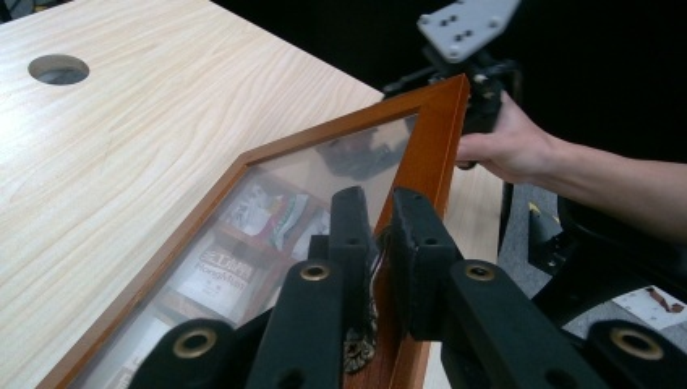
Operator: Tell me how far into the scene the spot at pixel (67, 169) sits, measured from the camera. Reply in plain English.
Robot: The camera sees the spot at pixel (67, 169) at a depth of 30.1 cm.
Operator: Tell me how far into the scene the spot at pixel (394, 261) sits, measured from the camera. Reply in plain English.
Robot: The camera sees the spot at pixel (394, 261) at a depth of 9.5 cm.
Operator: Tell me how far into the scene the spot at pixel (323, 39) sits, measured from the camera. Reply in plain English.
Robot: The camera sees the spot at pixel (323, 39) at a depth of 75.0 cm.
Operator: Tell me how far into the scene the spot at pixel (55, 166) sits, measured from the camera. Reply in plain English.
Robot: The camera sees the spot at pixel (55, 166) at a depth of 29.9 cm.
